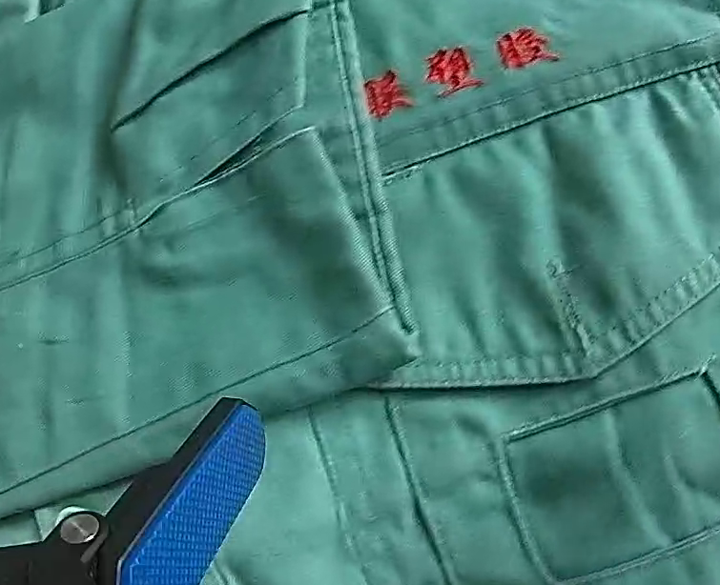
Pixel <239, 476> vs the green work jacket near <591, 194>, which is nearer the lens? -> pixel <239, 476>
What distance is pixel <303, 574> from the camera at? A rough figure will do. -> around 168 mm
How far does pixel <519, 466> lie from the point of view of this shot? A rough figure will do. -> around 164 mm
